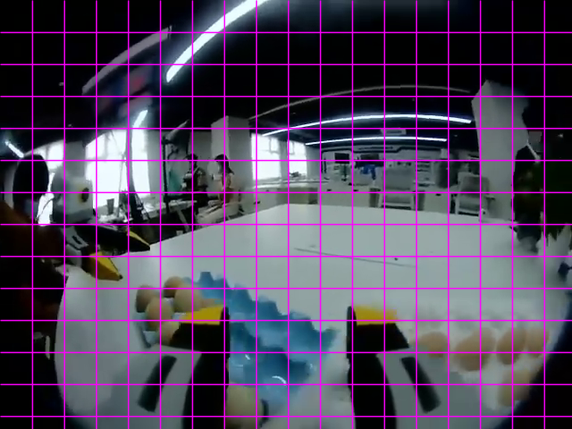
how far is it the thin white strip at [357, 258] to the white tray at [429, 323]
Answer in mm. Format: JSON {"value_mm": 221}
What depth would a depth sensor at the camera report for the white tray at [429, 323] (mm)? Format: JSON {"value_mm": 159}
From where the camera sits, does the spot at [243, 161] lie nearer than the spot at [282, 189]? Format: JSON {"value": false}
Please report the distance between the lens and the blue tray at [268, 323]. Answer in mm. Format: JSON {"value_mm": 186}
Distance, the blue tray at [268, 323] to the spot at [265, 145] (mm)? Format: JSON {"value_mm": 6198}
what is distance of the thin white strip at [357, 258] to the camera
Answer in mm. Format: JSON {"value_mm": 372}
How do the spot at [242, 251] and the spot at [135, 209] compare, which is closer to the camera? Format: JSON {"value": "spot at [242, 251]"}
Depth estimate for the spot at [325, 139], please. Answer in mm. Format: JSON {"value_mm": 6092}
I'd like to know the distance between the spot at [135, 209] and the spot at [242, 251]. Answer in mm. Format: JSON {"value_mm": 570}
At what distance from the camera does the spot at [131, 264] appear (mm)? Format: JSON {"value_mm": 375}
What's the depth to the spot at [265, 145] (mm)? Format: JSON {"value_mm": 5770}
